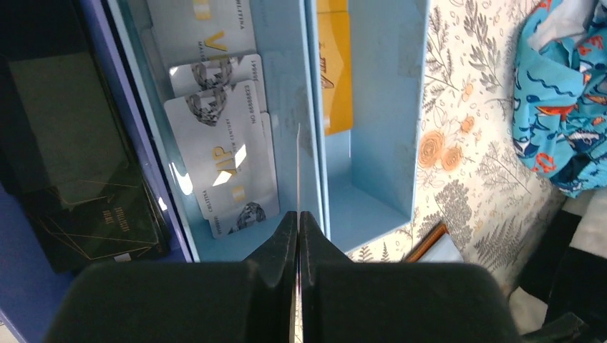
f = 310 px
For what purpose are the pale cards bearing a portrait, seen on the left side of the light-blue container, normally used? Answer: Making payments
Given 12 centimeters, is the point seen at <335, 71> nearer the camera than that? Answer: no
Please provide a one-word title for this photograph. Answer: Organization
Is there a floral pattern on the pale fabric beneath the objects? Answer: Yes, there is.
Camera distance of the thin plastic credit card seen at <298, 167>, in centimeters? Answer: 18.7 centimeters
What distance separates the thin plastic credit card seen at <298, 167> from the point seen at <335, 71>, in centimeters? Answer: 8.4 centimeters
